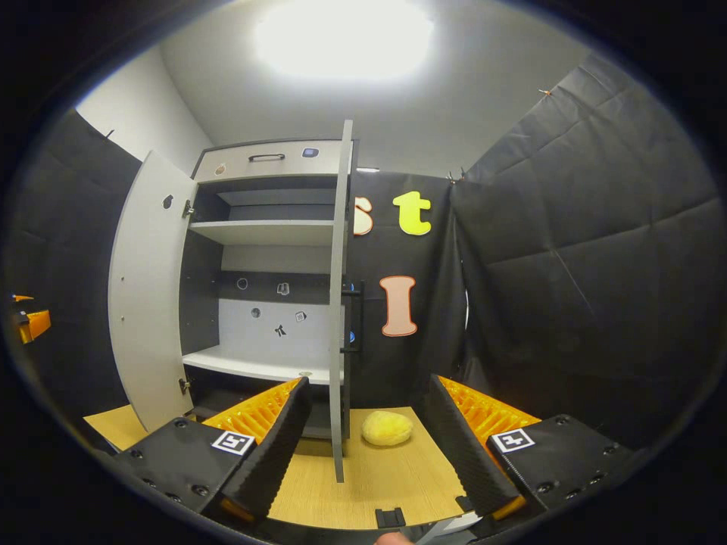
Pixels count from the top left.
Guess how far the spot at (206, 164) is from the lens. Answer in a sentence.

The picture puts the spot at (206, 164) at a depth of 59.7 cm.

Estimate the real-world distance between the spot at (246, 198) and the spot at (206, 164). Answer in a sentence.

The direct distance between the spot at (246, 198) and the spot at (206, 164) works out to 23.5 cm.

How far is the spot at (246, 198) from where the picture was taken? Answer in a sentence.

The spot at (246, 198) appears at a camera distance of 80.5 cm.

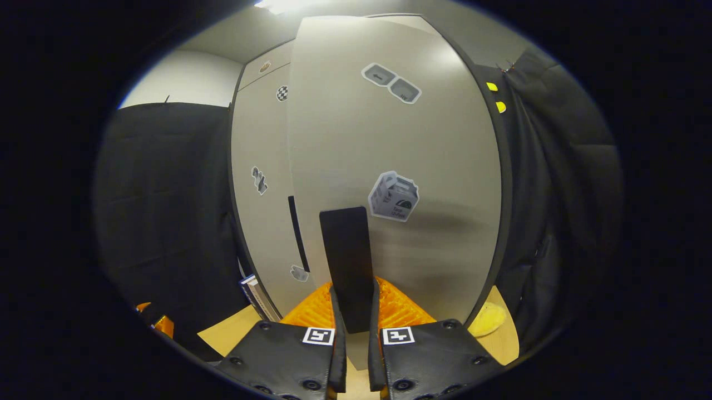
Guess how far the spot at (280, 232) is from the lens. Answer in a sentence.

The picture puts the spot at (280, 232) at a depth of 32.5 cm.

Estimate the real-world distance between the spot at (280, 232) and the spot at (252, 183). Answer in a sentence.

The direct distance between the spot at (280, 232) and the spot at (252, 183) works out to 12.9 cm.

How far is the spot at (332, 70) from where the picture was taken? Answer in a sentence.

The spot at (332, 70) appears at a camera distance of 14.9 cm.

